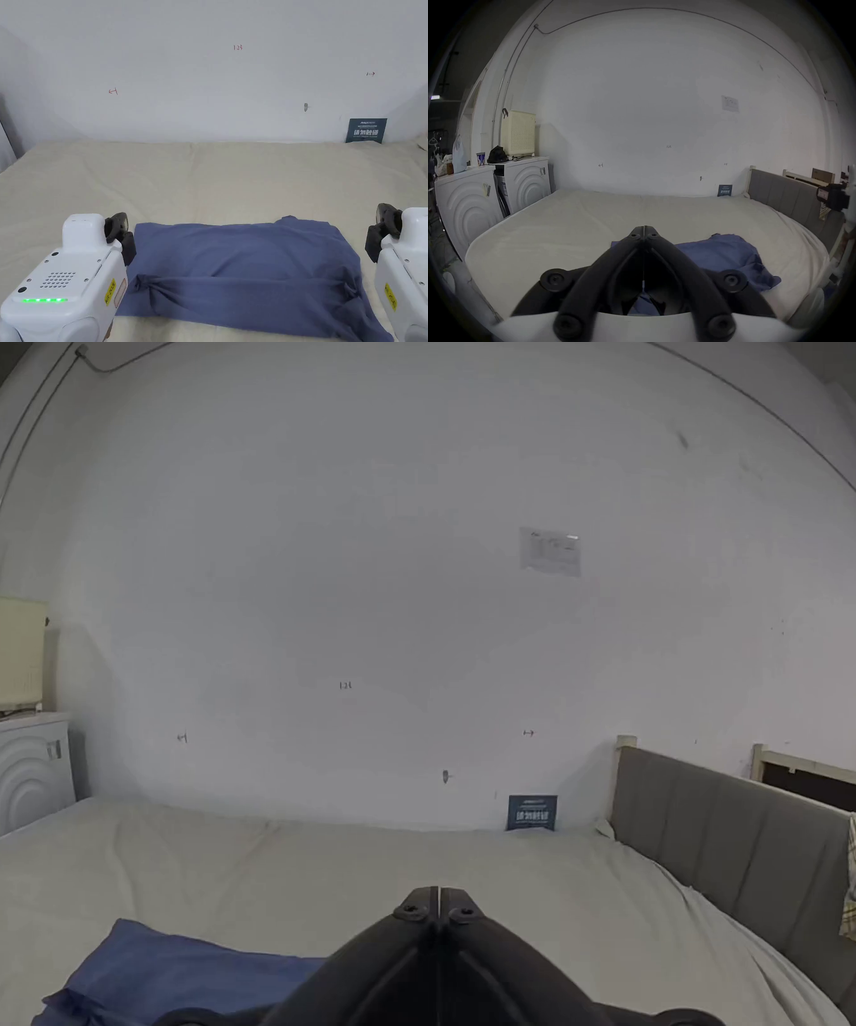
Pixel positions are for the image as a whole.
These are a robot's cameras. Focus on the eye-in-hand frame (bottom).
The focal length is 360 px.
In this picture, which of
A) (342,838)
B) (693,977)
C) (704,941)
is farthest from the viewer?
(342,838)

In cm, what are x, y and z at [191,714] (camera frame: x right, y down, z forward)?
(-86.9, 8.2, 114.1)

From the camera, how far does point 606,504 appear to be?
1199 millimetres

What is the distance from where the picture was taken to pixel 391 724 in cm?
115.5

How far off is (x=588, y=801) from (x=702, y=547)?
121.1cm

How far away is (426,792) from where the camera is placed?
3.766 ft

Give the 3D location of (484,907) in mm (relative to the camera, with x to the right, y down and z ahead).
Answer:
(114, 452, 628)

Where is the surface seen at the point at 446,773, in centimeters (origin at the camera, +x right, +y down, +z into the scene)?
(5.9, 29.2, 115.3)

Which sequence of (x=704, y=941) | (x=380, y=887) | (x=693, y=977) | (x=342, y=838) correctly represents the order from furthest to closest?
(x=342, y=838) > (x=380, y=887) > (x=704, y=941) > (x=693, y=977)

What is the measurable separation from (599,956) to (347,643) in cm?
108.6

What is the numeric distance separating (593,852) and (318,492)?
4.896ft

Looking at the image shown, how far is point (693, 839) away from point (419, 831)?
0.800 meters

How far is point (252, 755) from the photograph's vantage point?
1139 mm

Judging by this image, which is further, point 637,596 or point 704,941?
point 637,596

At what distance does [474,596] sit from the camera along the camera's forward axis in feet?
3.859

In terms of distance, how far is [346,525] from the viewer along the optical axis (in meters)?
1.174

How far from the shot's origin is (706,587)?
1200 mm

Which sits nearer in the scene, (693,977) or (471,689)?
(693,977)

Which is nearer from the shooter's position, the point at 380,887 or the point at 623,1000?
the point at 623,1000

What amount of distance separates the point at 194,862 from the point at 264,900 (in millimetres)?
268

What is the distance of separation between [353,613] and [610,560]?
945 millimetres

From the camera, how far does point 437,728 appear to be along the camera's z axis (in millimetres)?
1158

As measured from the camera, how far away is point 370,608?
3.832 feet
